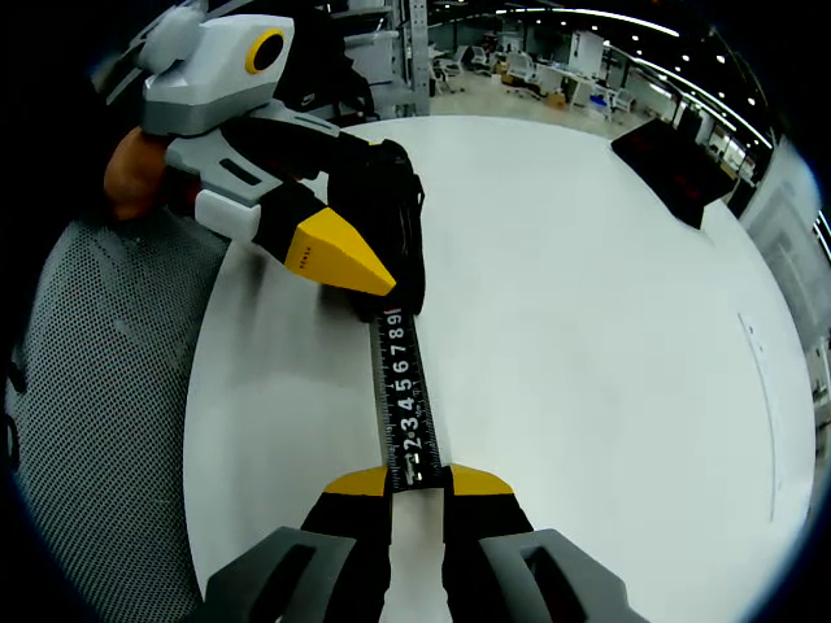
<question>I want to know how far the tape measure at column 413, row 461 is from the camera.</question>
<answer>Maybe 10.7 cm.</answer>
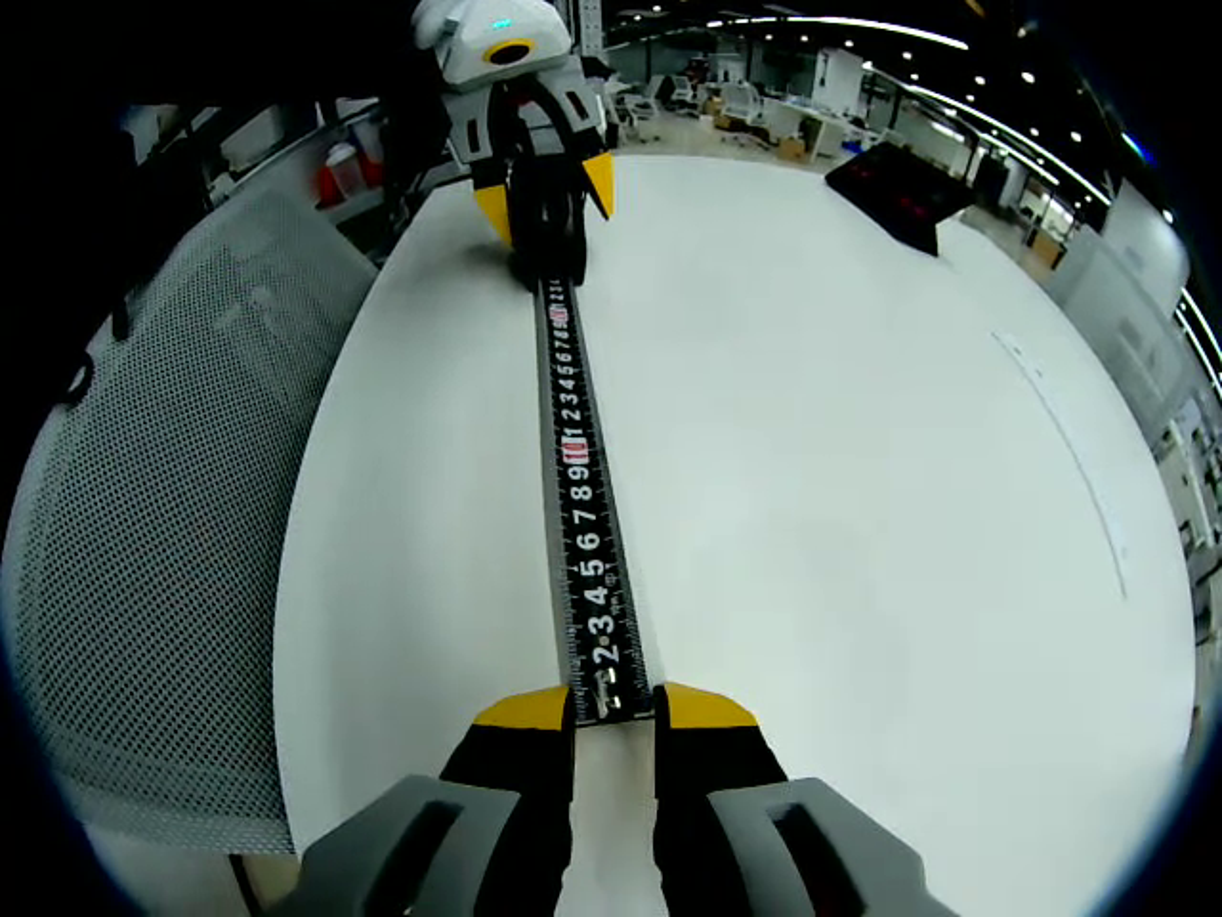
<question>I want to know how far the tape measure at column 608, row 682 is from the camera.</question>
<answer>Maybe 11.2 cm.</answer>
